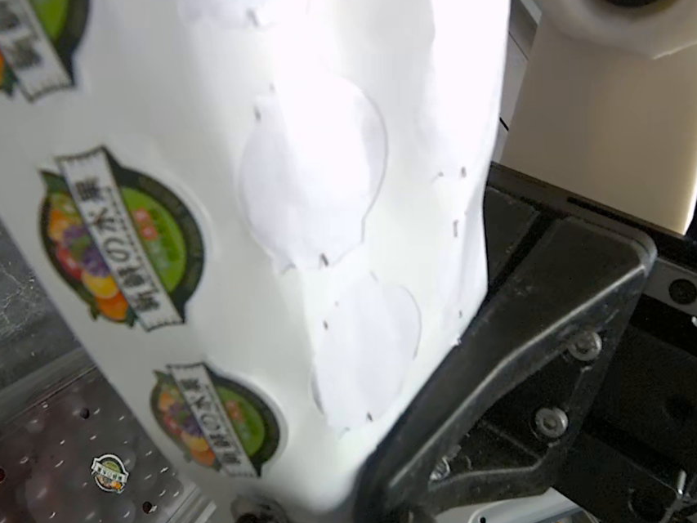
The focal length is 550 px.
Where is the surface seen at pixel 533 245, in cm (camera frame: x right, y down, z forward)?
(4.1, -0.4, 12.2)

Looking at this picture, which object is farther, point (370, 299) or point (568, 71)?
point (568, 71)

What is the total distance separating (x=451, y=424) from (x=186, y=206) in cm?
6.1

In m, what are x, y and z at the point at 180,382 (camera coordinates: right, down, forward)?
(-0.021, 0.014, 0.068)

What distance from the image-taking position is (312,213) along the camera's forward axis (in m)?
0.06

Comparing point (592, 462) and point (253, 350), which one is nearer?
point (253, 350)

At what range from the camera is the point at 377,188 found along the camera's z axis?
67mm

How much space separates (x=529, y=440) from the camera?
136 mm

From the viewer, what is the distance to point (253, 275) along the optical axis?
61mm

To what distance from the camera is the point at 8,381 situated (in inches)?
16.50

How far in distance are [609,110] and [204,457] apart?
11.1 centimetres

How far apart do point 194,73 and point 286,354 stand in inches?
1.35

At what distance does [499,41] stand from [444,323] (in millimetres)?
45

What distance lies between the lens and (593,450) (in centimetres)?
14.5

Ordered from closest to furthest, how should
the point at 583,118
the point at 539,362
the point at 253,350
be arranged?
the point at 253,350 → the point at 539,362 → the point at 583,118

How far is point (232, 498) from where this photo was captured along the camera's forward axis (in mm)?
83

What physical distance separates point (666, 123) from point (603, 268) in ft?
0.12

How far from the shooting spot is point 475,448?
12.7 centimetres

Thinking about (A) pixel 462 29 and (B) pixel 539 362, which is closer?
(A) pixel 462 29

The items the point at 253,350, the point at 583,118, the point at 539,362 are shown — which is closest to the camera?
the point at 253,350

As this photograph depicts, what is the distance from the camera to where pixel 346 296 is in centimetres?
7.1

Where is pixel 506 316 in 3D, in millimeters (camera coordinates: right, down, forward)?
(30, 10, 108)
